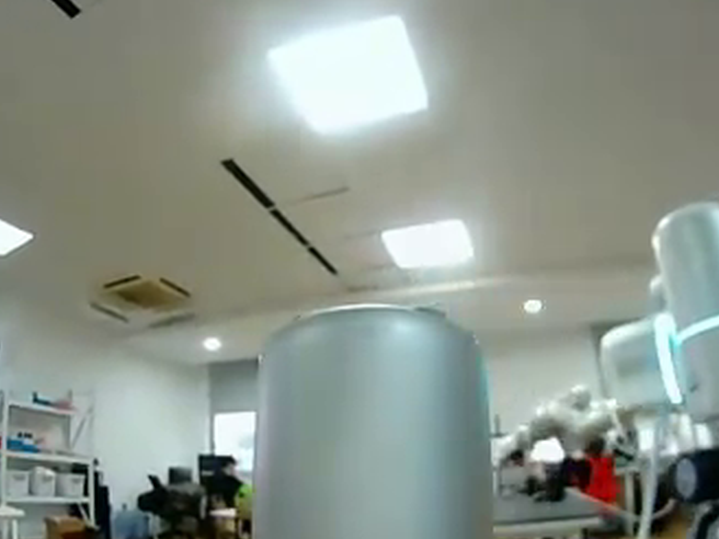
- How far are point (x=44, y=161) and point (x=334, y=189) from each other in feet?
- 6.1 ft.
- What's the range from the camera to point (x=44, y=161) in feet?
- 7.6 ft.
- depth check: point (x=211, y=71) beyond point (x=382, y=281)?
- No.
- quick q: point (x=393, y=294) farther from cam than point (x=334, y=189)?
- Yes.
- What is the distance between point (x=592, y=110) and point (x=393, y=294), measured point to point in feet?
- 8.5 ft.
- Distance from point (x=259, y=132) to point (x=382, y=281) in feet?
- 7.1 ft.
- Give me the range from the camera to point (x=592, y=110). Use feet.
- 7.2 ft.
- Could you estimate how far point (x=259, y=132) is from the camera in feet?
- 7.9 ft.
